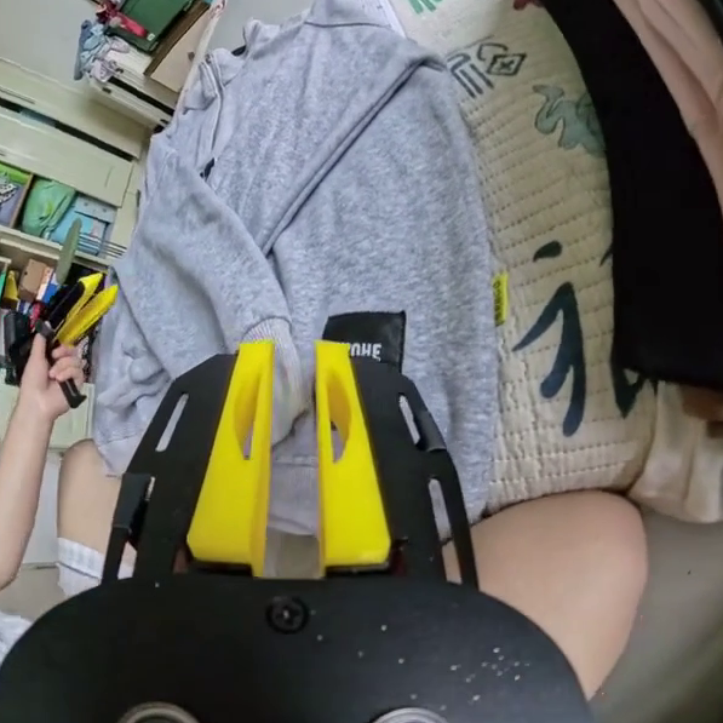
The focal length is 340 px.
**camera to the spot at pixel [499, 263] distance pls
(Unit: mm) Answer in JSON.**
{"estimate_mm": 187}

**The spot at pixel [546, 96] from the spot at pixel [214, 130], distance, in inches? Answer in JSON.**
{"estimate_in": 16.9}

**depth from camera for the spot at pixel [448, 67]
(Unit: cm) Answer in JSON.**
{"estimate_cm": 21.1}

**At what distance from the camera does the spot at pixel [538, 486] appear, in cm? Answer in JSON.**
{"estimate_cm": 16.7}

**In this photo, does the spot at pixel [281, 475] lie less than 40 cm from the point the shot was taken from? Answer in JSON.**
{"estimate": true}

